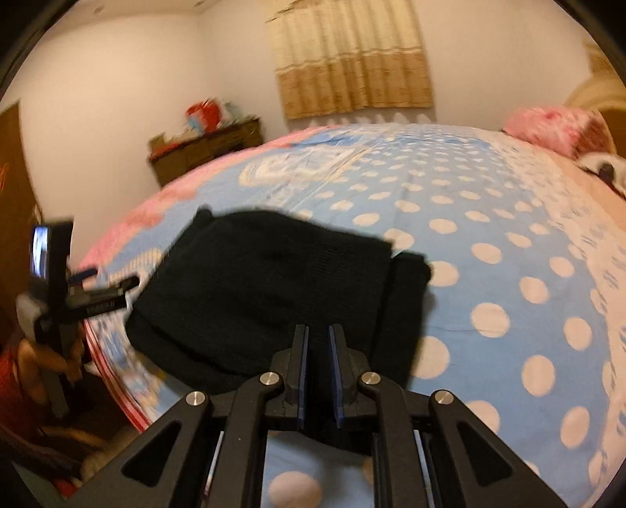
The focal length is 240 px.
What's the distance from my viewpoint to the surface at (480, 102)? 1.337 metres.
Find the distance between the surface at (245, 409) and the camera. 0.059 metres.
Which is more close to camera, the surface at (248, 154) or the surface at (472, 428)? The surface at (472, 428).
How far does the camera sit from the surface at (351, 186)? 0.360 metres.
